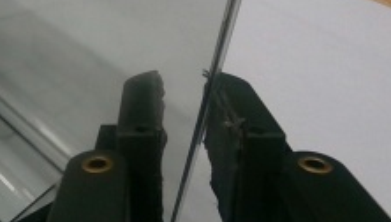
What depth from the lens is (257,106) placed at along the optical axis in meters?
0.089

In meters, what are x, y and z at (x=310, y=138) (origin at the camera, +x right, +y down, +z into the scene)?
(0.069, 0.016, 0.244)

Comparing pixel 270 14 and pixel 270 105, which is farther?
pixel 270 14

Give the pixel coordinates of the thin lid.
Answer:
(64,9)

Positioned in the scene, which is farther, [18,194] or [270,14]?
[270,14]

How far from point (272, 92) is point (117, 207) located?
0.216 metres

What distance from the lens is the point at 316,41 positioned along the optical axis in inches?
12.07

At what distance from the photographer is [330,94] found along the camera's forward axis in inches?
10.65

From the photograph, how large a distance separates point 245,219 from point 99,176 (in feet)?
0.110

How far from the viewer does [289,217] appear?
69mm

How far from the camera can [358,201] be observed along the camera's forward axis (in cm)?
6.7

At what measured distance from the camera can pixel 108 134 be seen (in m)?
0.086

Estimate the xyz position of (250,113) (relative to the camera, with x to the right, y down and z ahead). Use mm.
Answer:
(12, 0, 85)

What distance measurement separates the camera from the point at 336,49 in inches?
11.92

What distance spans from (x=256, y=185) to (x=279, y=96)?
0.189m

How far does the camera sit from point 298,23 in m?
0.319

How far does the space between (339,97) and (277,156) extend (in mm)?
206

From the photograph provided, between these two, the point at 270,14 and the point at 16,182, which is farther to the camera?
the point at 270,14
